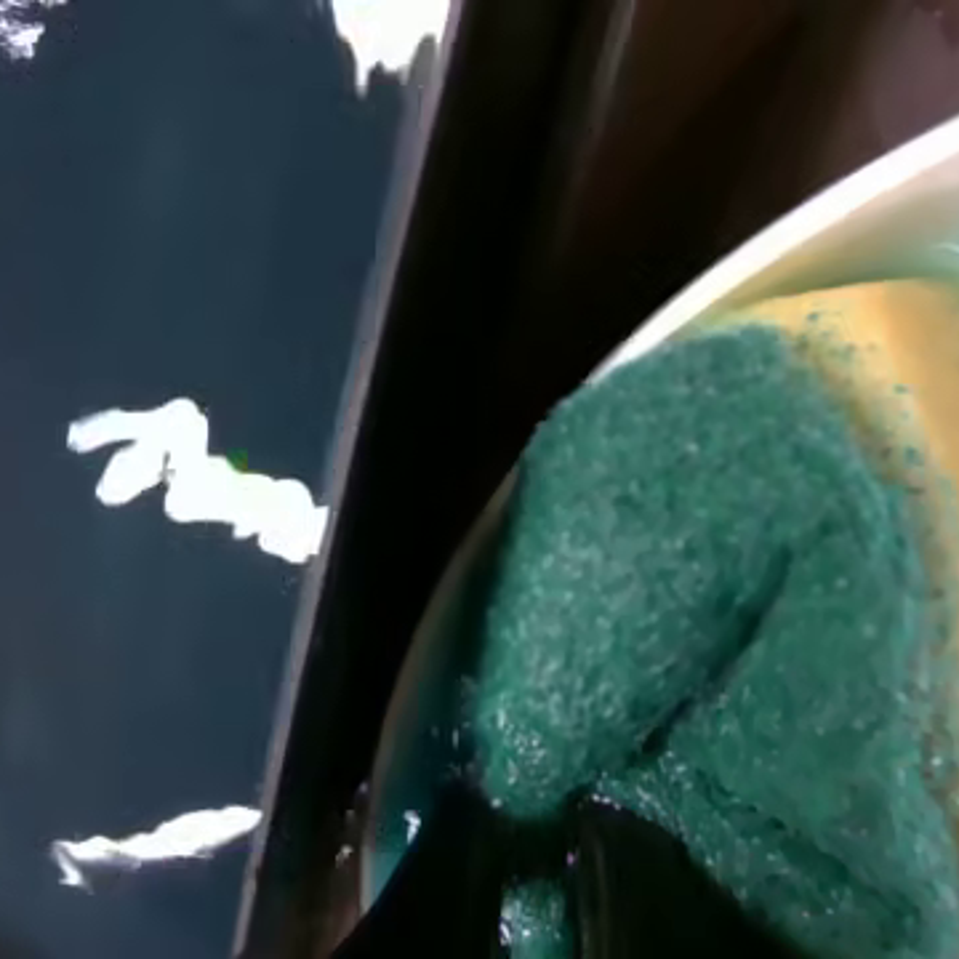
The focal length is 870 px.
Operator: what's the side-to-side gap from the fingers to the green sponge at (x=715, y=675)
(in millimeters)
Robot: 17 mm to the right.
